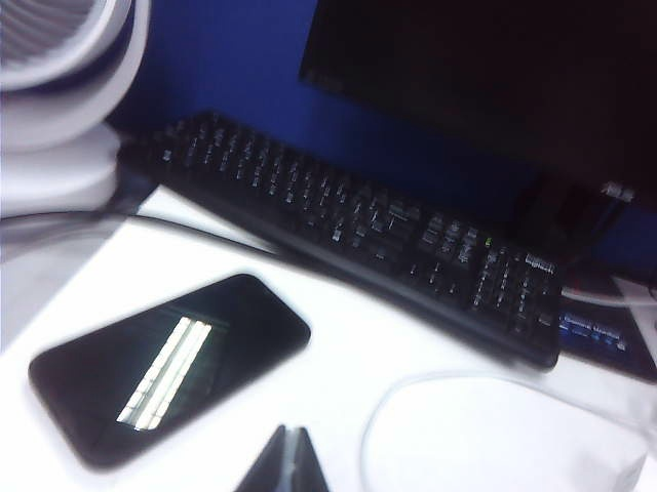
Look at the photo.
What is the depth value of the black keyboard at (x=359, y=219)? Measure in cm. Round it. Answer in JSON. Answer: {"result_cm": 45}
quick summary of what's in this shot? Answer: A desk with a black phone lying in front of a black keyboard, a dark monitor behind it, some cables, and part of a white robot-like object at the left.
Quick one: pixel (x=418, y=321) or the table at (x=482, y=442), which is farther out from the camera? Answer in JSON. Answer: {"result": "pixel (x=418, y=321)"}
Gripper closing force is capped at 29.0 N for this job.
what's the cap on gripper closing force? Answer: 29.0 N
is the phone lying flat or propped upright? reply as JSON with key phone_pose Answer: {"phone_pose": "lying flat"}
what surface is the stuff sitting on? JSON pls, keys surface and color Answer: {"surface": "desk", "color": "white"}
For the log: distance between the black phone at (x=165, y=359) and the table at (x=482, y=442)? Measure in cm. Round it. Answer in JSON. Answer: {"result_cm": 22}
